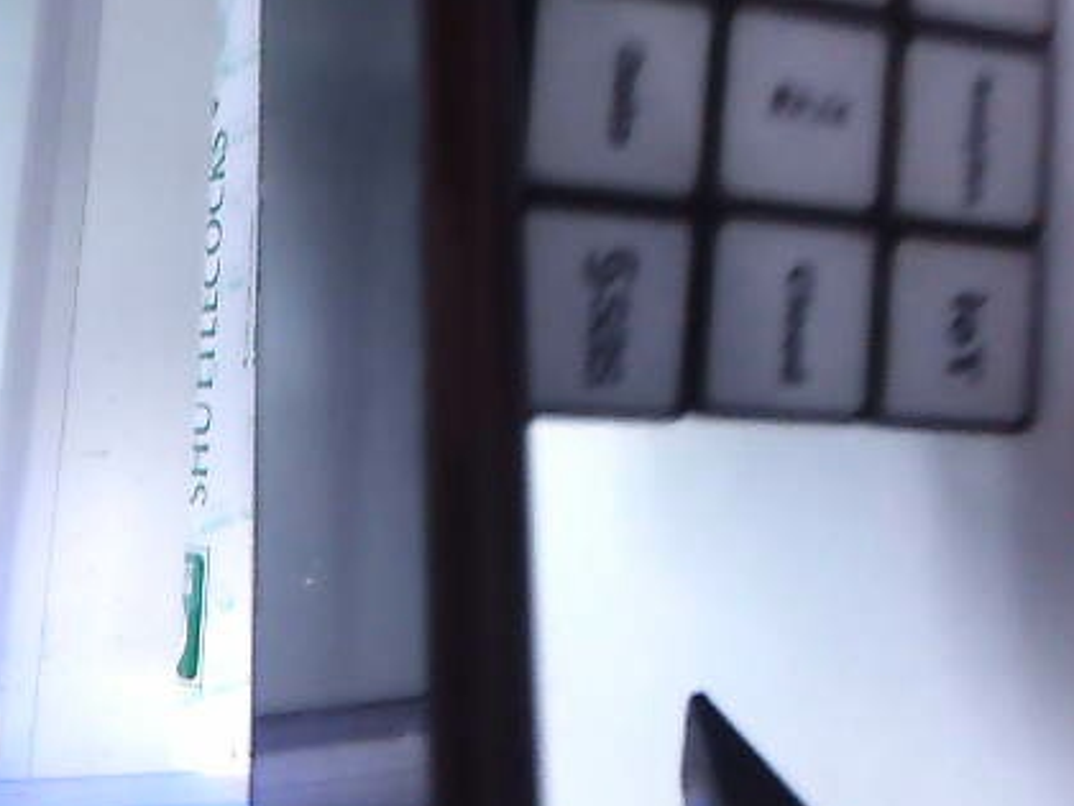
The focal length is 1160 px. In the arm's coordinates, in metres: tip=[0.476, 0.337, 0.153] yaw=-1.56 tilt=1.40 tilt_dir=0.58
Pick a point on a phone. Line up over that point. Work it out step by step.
Phone: pixel (474, 295)
Spot straight below the gripper: (1031, 747)
Gap right in the picture ≈ 0.025 m, ignoring height (the point only appears left of the landing spot because of the viewpoint)
Gap up in the picture ≈ 0.028 m
Picture right, in the arm's axes = (cos(yaw), sin(yaw)) = (cos(-1.56), sin(-1.56)) = (0.011, -1.000)
Picture up, in the arm's axes = (-sin(yaw), cos(yaw)) = (1.000, 0.011)
Move = gap right × picture right + gap up × picture up = 0.025 × (0.011, -1.000) + 0.028 × (1.000, 0.011) = (0.028, -0.025) m
Goal = tip + move = (0.476, 0.337) + (0.028, -0.025) = (0.504, 0.312) m
Distance to move = √(0.028² + (-0.025)²) = 0.038 m
Already lined up (within 0.02 m)? 0.038 ≥ 0.02, so no
